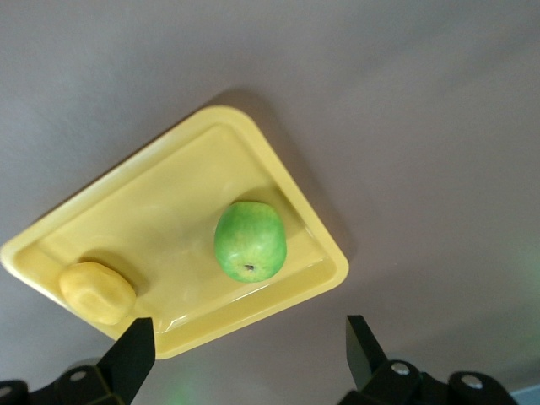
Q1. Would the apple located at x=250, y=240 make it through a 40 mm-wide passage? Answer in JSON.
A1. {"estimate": false}

